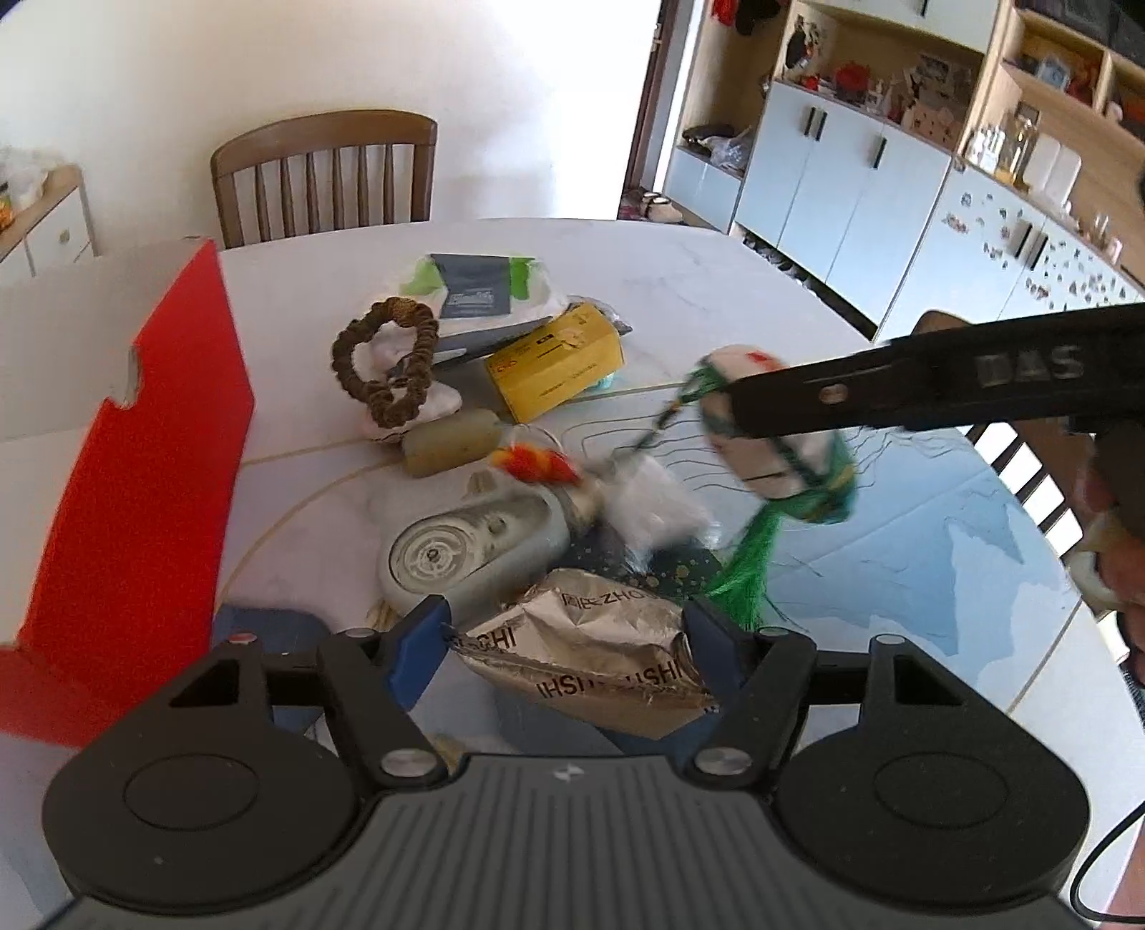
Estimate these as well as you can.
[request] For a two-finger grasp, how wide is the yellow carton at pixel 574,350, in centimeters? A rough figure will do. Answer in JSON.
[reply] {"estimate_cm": 4}
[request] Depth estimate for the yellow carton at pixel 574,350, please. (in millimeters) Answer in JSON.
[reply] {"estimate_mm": 279}
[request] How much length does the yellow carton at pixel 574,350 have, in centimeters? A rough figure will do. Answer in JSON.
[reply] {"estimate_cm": 7}
